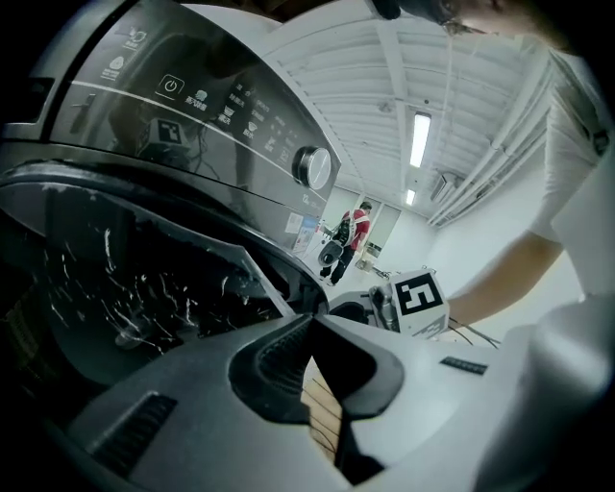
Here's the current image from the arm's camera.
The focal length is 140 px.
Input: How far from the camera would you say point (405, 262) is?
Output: About 168.8in.
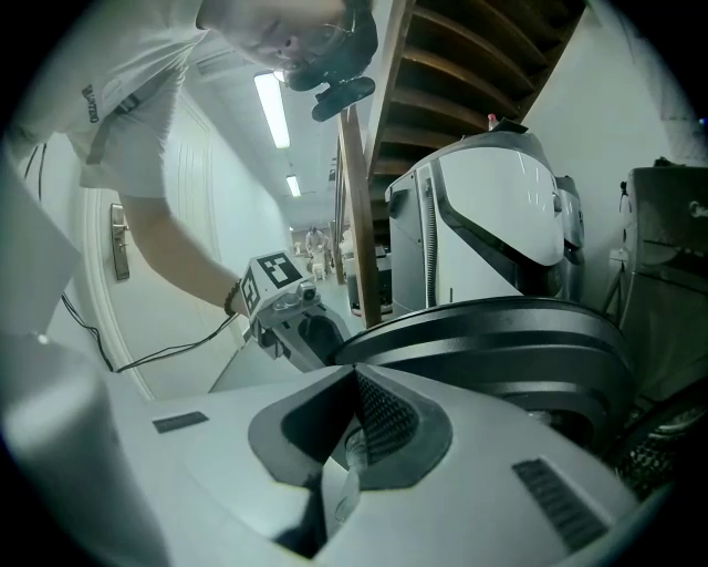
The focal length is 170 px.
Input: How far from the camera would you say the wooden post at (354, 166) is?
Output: About 45.3in.
